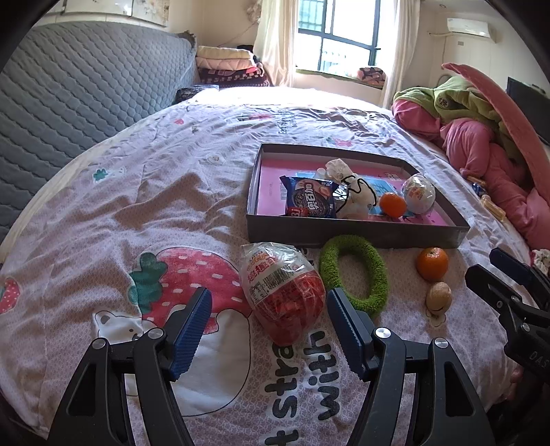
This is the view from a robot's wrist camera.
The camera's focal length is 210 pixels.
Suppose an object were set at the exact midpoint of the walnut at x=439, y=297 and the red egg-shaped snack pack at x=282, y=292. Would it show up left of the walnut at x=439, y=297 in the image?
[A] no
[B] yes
[B]
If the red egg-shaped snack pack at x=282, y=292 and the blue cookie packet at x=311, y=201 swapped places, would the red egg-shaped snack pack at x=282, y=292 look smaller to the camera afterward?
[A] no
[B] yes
[B]
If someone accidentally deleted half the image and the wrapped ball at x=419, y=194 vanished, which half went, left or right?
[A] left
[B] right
[B]
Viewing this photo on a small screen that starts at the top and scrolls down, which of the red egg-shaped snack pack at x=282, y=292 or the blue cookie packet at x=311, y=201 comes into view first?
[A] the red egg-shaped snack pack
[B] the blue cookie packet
[B]
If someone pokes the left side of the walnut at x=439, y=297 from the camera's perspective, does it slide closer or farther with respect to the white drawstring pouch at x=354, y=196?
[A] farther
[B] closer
[A]
